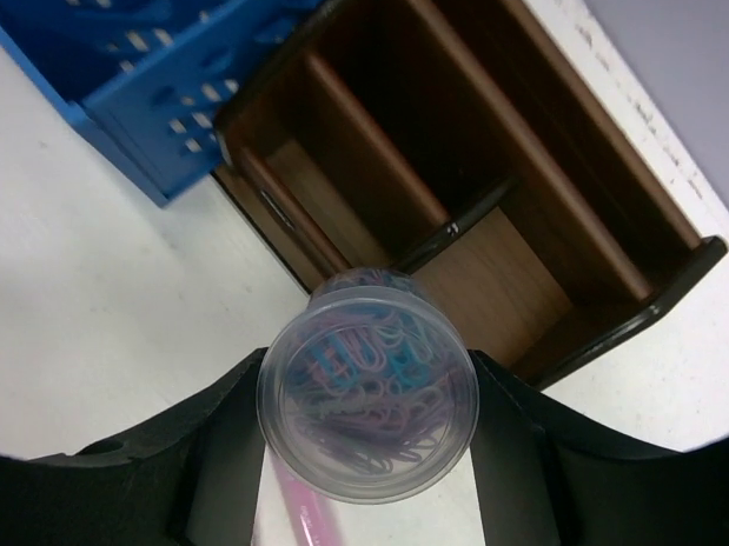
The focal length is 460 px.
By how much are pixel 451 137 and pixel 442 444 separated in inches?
5.62

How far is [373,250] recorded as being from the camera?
0.287m

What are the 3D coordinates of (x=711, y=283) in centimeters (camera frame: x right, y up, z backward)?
(26.8, -0.8, -35.1)

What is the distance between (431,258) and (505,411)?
11.6 cm

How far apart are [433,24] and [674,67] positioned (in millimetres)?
249

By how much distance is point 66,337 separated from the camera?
0.265 metres

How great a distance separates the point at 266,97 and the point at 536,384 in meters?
0.172

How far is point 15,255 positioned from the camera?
0.264 meters

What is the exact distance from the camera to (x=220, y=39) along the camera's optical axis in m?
0.177

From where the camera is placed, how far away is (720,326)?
13.76 inches

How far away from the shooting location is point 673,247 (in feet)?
0.644

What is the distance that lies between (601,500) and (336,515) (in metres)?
0.266

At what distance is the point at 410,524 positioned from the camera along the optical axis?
11.53 inches

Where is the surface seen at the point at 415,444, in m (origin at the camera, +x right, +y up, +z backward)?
(0.013, -0.044, -0.119)

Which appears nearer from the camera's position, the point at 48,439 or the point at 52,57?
the point at 52,57

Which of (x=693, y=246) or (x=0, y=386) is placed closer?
(x=693, y=246)

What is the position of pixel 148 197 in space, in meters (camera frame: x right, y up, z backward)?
(-0.121, 0.043, -0.261)

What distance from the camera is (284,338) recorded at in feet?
0.395

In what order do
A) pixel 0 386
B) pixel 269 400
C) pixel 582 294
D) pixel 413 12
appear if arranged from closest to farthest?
pixel 269 400
pixel 413 12
pixel 582 294
pixel 0 386

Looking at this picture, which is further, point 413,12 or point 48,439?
point 48,439

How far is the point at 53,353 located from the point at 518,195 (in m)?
0.265

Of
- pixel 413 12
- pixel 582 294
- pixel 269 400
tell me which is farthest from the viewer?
pixel 582 294

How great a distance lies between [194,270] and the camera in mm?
281
